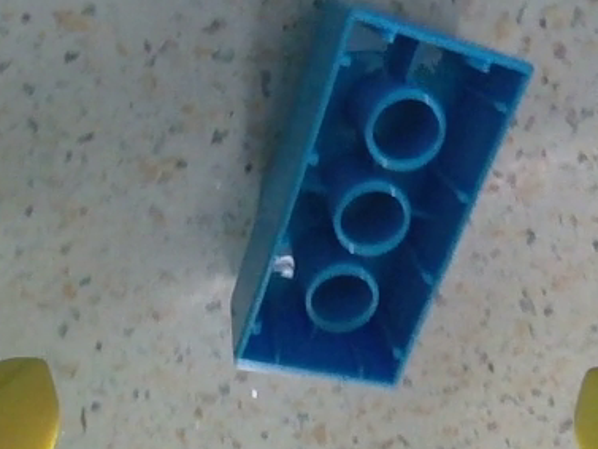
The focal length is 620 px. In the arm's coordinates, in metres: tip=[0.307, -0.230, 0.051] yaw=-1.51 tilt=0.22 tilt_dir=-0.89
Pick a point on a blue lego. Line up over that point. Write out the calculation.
Blue lego: at (403, 108)
Spot straight below the gripper: (296, 326)
Gap right in the picture: about 0.019 m
Gap up in the picture: about 0.039 m
Picture right, in the arm's axes = (cos(yaw), sin(yaw)) = (cos(-1.51), sin(-1.51)) = (0.061, -0.998)
Picture up, in the arm's axes = (-sin(yaw), cos(yaw)) = (0.998, 0.061)
Move = gap right * picture right + gap up * picture up = 0.019 * (0.061, -0.998) + 0.039 * (0.998, 0.061) = (0.040, -0.017) m
Target = tip + move = (0.307, -0.230) + (0.040, -0.017) = (0.347, -0.247) m
Length of the move = sqrt(0.040^2 + (-0.017)^2) = 0.043 m
Already lined up (within 0.02 m)? 0.043 >= 0.02, so no
